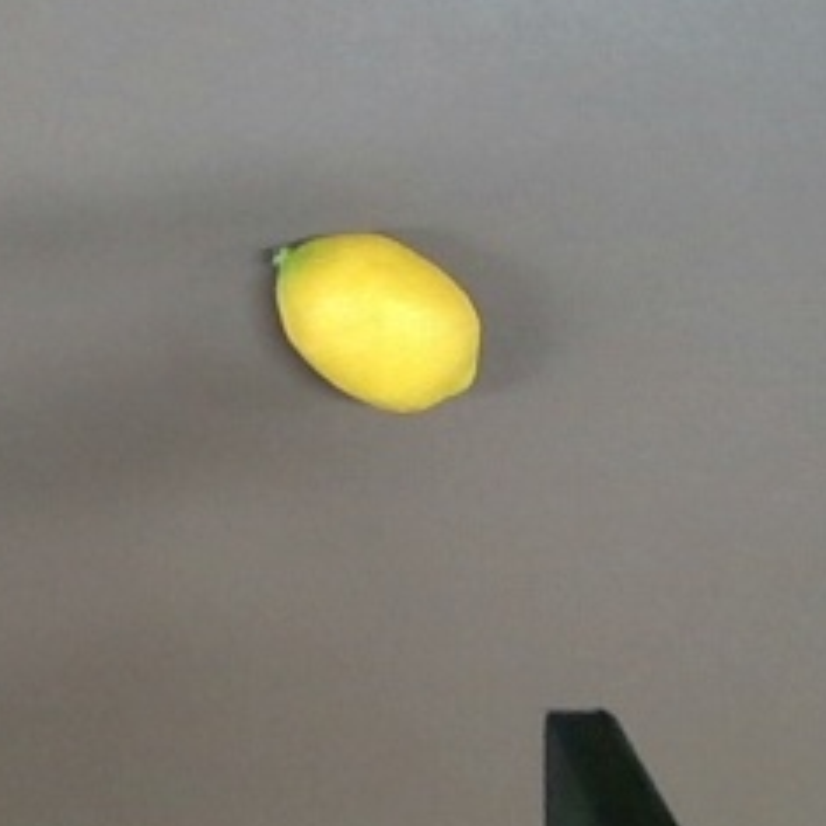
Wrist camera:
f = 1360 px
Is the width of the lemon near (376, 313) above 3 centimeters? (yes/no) Yes
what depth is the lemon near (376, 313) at 52.7 centimeters
